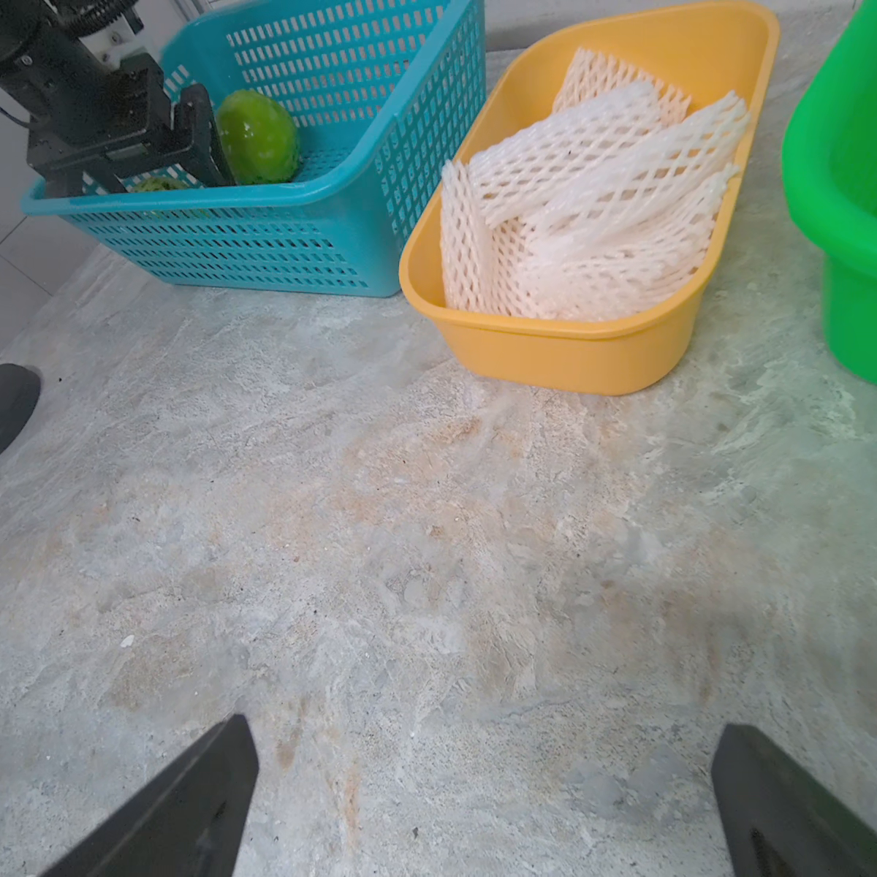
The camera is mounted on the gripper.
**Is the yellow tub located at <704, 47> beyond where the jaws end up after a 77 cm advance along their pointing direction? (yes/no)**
no

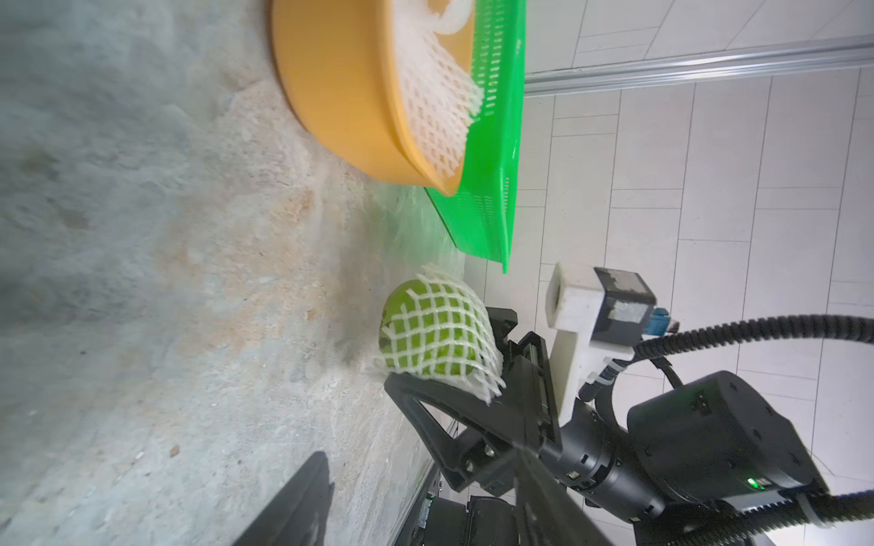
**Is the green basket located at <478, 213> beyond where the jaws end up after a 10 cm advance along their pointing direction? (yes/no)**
yes

